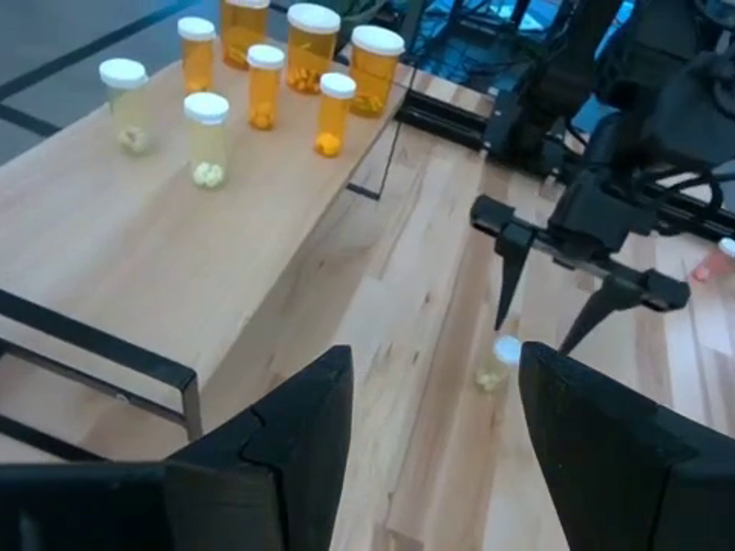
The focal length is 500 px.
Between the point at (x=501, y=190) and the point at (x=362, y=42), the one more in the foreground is the point at (x=362, y=42).
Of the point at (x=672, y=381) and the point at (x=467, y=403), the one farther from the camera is the point at (x=672, y=381).
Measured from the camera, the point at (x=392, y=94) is 50 centimetres away.
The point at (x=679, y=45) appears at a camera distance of 39 centimetres.
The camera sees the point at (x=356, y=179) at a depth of 64 centimetres.
